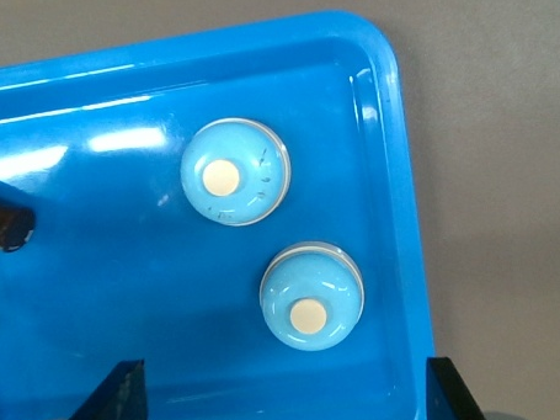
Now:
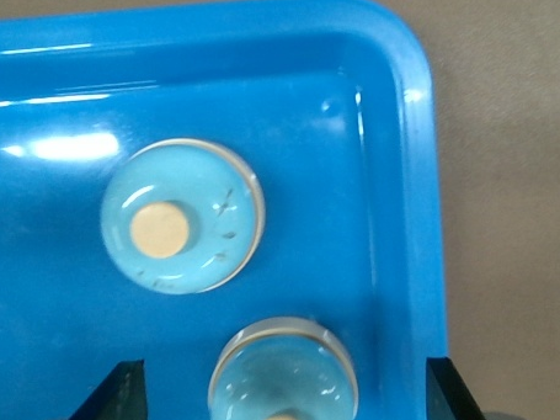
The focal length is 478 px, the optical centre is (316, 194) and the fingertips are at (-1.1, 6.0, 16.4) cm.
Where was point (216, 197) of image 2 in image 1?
[255, 155]
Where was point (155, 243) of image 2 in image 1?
[218, 186]
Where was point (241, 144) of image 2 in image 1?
[271, 120]
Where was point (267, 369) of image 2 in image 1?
[298, 272]
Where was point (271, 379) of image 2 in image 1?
[301, 279]
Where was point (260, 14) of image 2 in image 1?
[275, 29]
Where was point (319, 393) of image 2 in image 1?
[335, 289]
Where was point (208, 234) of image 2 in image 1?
[252, 180]
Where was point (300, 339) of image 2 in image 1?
[321, 254]
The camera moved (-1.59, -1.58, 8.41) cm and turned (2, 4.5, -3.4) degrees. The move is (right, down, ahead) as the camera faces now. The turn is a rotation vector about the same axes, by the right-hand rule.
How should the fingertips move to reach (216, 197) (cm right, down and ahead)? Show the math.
In image 1: (255, 155)
Lens distortion: small
Corrected for the turn = (255, 155) rotated by (-2, -4.5, 3.4) degrees = (219, 167)
Shift in y = 167 - 197 = -30 px
Pixels from centre = 167 - 194 = -27 px
Depth = (focal length × move down - pixels from centre × move ahead) / shift = (478 × (-1.58) - (-27) × 8.41) / (-30) = (-755.24 - (-227.07)) / (-30) = -528.17 / (-30) = 17.6 cm
Right of the camera = (x - centre x) × depth / focal length = (216 - 316) × 17.6 / 478 = -3.7 cm
Down from the camera = (y - centre y) × depth / focal length = (197 - 194) × 17.6 / 478 = 0.1 cm
From the fingertips = (right, down, depth) - fingertips = (-3.7, 0.1, 17.6) - (-1.1, 6.0, 16.4) = (-2.6, -5.9, 1.2) cm
Between the fingers? no
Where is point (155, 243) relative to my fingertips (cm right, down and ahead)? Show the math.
In image 1: (218, 186)
Lens distortion: small
Corrected for the turn = (218, 186) rotated by (-2, -4.5, 3.4) degrees = (178, 196)
Shift in y = 196 - 243 = -47 px
Pixels from centre = 196 - 194 = 2 px
Depth = (focal length × move down - pixels from centre × move ahead) / shift = (478 × (-1.58) - 2 × 8.41) / (-47) = (-755.24 - 16.82) / (-47) = -772.06 / (-47) = 16.4 cm
Right of the camera = (x - centre x) × depth / focal length = (155 - 316) × 16.4 / 478 = -5.5 cm
Down from the camera = (y - centre y) × depth / focal length = (243 - 194) × 16.4 / 478 = 1.7 cm
From the fingertips = (right, down, depth) - fingertips = (-5.5, 1.7, 16.4) - (-1.1, 6.0, 16.4) = (-4.4, -4.3, 0.0) cm
Between the fingers? no
